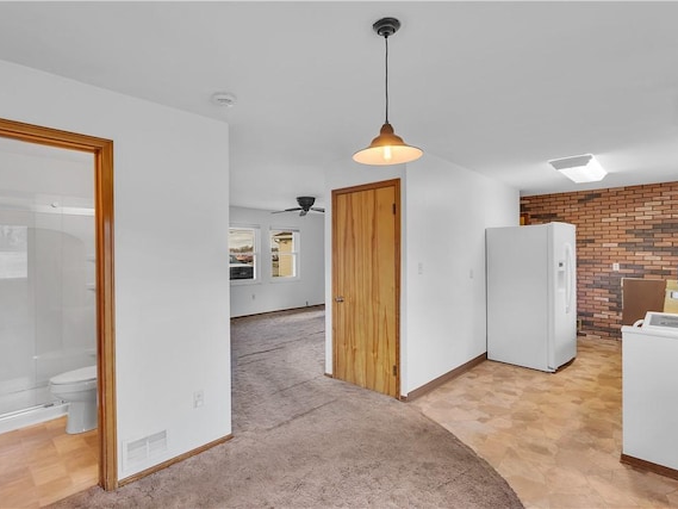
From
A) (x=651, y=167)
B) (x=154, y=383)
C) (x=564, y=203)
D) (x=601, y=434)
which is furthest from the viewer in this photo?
(x=564, y=203)

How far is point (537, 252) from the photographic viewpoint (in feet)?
14.8

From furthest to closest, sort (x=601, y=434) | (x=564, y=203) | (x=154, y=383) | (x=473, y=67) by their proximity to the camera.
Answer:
(x=564, y=203)
(x=601, y=434)
(x=154, y=383)
(x=473, y=67)

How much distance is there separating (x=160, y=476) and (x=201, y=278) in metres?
1.25

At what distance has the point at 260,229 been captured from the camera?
8423mm

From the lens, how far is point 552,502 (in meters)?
2.13

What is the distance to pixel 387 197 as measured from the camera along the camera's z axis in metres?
3.67

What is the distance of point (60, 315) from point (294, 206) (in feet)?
15.5

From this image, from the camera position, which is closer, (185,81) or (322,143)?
(185,81)

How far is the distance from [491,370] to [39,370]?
4767 mm

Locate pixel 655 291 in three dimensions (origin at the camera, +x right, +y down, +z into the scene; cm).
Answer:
(433, 50, 526)

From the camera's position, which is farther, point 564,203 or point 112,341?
point 564,203

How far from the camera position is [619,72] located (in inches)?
81.7

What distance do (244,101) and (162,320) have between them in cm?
149

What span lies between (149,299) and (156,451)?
972mm

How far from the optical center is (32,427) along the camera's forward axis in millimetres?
3044

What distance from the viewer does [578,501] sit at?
2144 millimetres

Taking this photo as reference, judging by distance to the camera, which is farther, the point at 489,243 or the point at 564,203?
the point at 564,203

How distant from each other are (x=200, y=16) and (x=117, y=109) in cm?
107

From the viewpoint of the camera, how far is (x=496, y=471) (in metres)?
2.42

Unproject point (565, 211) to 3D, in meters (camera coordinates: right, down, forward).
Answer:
(3.65, -0.69, 6.19)

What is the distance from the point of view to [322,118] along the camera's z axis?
8.96 ft

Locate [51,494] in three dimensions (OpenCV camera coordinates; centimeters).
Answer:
(-167, 139, 217)
